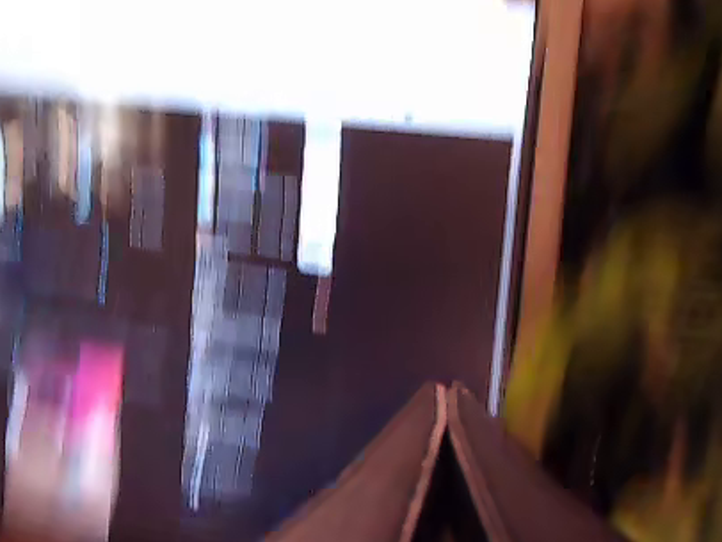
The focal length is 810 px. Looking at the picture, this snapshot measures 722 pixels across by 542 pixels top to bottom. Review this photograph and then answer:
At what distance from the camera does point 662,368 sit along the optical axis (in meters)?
0.468

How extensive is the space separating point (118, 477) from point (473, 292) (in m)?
0.268

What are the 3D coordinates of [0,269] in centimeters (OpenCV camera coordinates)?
(-23.4, -0.2, 55.5)

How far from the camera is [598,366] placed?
48.4 cm

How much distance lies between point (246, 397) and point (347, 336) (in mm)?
78

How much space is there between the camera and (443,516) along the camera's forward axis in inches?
4.68

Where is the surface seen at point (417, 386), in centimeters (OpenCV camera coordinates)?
(3.2, 6.5, 45.9)

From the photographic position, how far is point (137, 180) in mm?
508

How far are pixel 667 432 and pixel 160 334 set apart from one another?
1.026 feet

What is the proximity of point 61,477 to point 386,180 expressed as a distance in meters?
0.302

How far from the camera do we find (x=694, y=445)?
45.7 centimetres

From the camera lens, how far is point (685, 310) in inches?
18.03

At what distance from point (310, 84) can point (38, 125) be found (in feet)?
0.620

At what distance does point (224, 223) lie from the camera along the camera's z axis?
0.490 metres

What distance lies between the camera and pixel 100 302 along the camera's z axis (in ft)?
1.739

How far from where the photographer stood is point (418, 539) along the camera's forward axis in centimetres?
9.8

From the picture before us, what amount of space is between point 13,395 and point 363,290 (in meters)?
0.263

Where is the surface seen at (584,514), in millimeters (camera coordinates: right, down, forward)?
(24, 27, 88)
